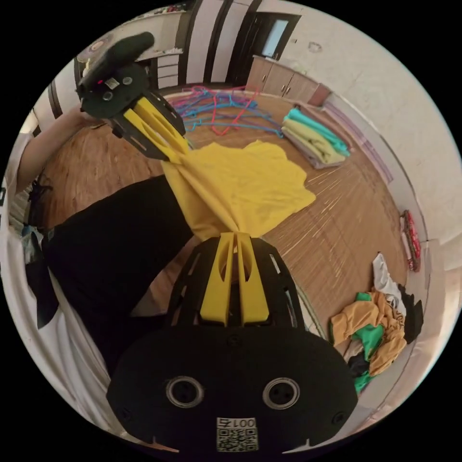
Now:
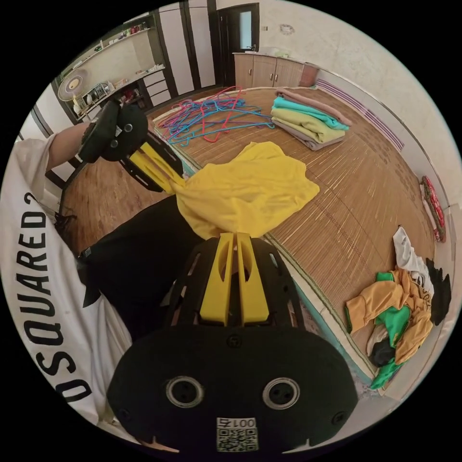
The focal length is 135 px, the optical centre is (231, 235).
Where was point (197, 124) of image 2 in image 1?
[206, 113]
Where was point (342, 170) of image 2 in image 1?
[338, 193]
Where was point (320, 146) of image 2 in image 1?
[322, 166]
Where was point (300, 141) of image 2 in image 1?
[304, 156]
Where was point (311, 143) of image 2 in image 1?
[315, 161]
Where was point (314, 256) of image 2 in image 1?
[308, 272]
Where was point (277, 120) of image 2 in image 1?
[287, 131]
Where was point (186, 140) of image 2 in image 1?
[191, 126]
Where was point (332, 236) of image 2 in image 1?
[325, 254]
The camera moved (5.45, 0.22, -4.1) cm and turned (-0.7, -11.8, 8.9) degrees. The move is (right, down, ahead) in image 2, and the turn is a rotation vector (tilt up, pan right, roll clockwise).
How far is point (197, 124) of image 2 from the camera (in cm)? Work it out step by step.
Match in image 1: (206, 113)
Lens distortion: too large to triangulate
Depth by eye ≈ 45.0 cm
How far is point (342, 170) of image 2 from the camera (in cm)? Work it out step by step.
Match in image 1: (338, 193)
Lens distortion: too large to triangulate
Depth by eye ≈ 37.6 cm
